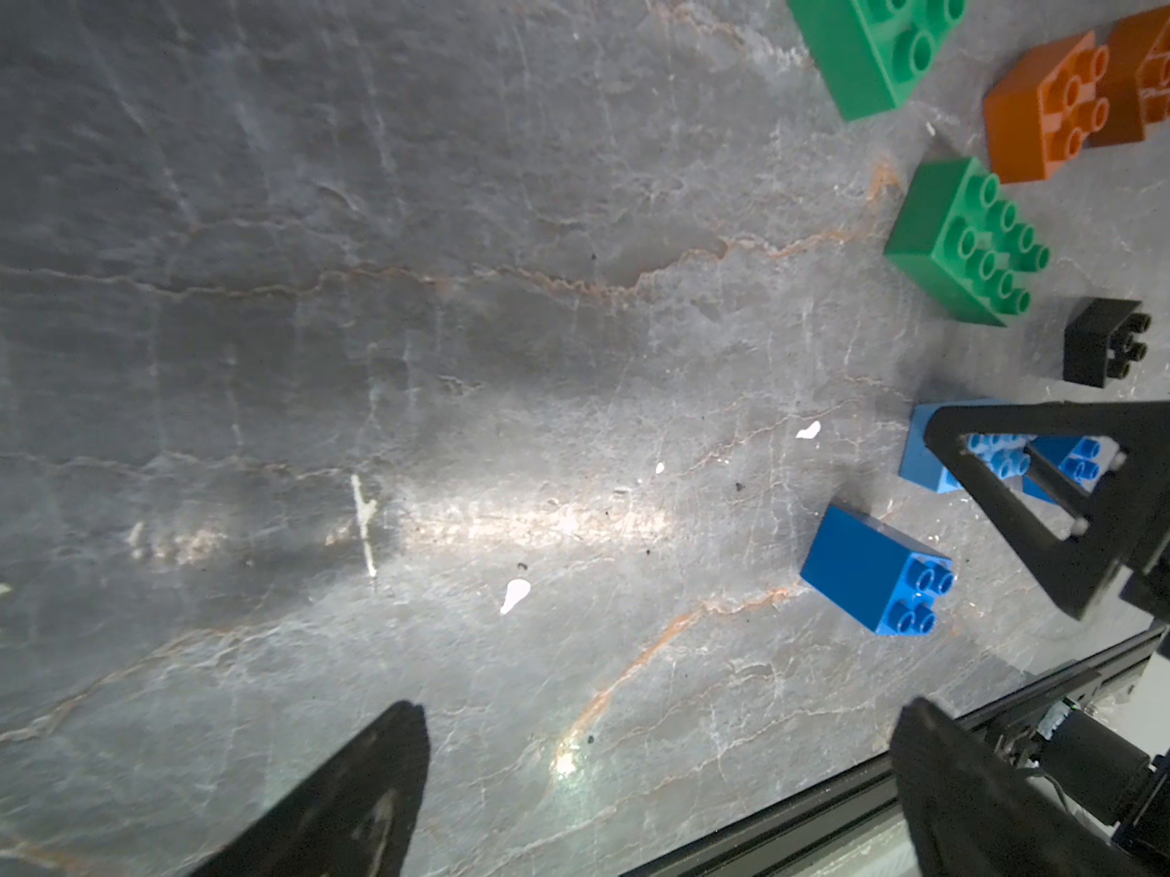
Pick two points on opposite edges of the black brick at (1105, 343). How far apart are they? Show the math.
Real size ~ 4.3 cm
Edge pixels: (1103, 386), (1109, 298)
Apparent size = sqrt((1109 - 1103)**2 + (386 - 298)**2) = 88 px
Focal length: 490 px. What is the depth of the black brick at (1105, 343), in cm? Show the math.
Distance = focal length * real size / apparent size = 490 * 4.3 / 88 = 23.9 cm
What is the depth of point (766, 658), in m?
0.213
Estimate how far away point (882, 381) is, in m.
0.196
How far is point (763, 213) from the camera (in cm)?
14.6
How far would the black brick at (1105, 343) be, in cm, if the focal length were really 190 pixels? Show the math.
Distance = focal length * real size / apparent size = 190 * 4.3 / 88 = 9.3 cm
